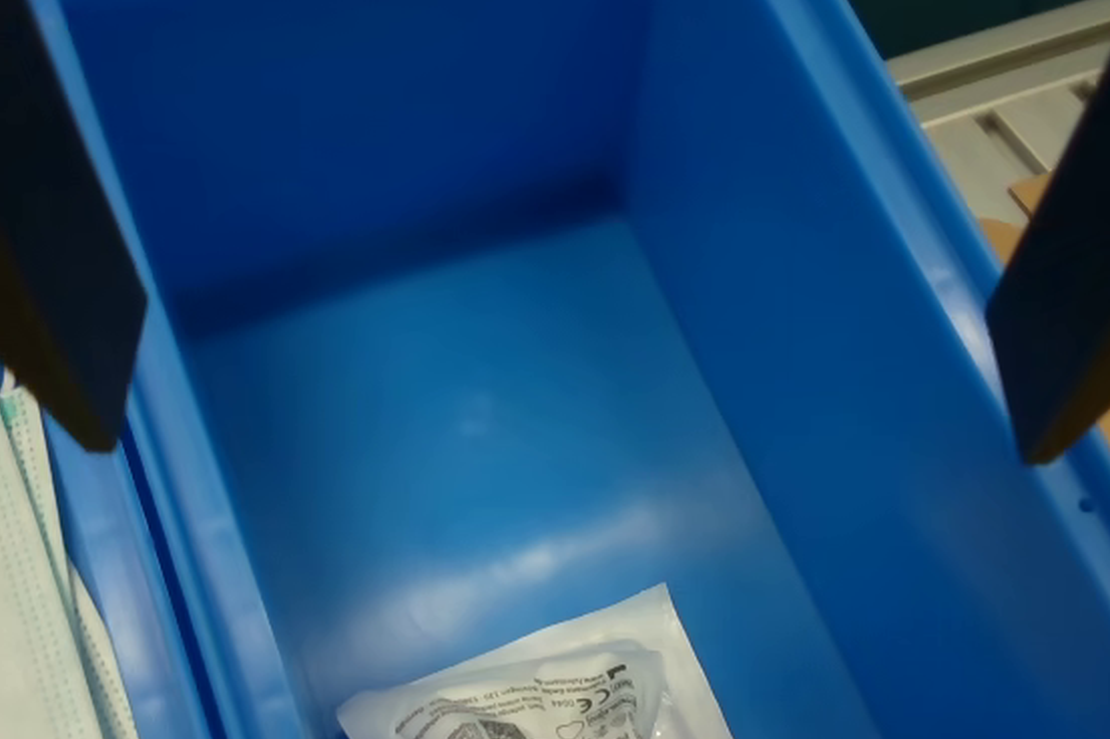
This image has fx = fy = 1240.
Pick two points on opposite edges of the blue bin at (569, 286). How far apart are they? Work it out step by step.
Real size ≈ 17.5 cm
Edges: (59, 447), (1104, 447)
Size in the image = 1104 - 59 = 1045 px
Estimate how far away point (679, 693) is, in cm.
30.4
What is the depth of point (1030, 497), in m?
0.220
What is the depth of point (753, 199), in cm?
28.6
